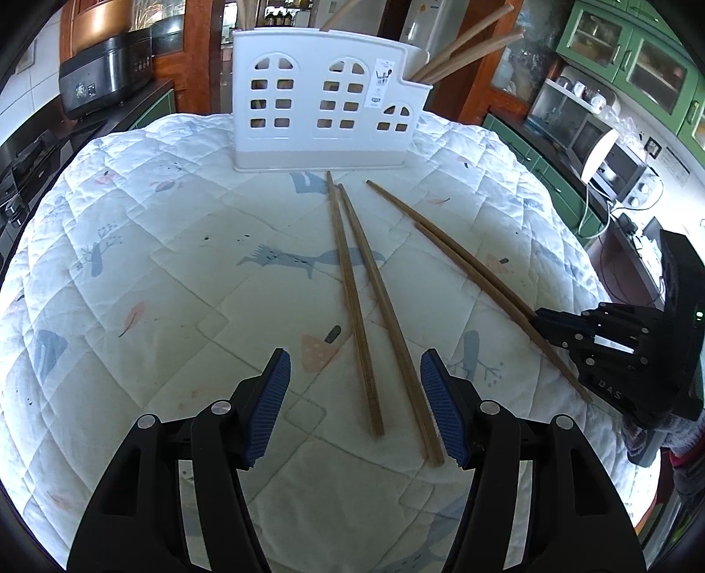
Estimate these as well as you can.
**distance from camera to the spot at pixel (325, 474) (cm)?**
Approximately 11.4 cm.

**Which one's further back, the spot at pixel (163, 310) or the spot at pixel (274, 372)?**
The spot at pixel (163, 310).

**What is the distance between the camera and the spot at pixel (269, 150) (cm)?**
Approximately 22.7 cm.

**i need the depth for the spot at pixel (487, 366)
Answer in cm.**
Approximately 16.8 cm.

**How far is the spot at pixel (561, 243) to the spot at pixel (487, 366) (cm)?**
Approximately 25.1 cm.

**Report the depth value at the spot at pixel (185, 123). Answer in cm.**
Approximately 28.1 cm.

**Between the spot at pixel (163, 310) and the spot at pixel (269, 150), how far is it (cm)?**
Approximately 17.2 cm.

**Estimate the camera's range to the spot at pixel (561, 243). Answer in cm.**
Approximately 29.0 cm.

